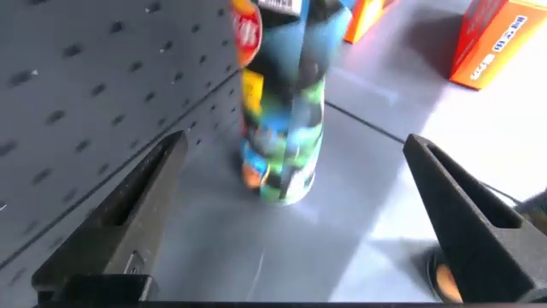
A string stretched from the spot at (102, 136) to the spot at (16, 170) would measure 4.3 cm.
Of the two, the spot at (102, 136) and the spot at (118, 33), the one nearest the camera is the spot at (118, 33).
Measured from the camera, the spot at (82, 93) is 14.1 cm away.
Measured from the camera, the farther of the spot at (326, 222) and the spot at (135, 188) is the spot at (326, 222).
